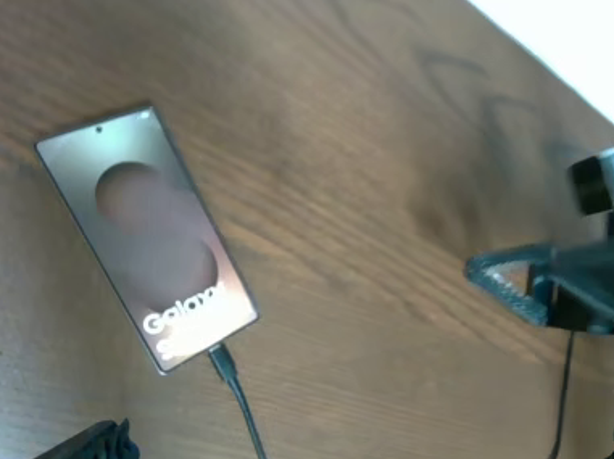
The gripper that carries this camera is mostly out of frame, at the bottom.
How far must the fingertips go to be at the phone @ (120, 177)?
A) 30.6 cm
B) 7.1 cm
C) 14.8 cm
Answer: A
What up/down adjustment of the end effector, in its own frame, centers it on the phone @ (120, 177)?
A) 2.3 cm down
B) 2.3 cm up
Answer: A
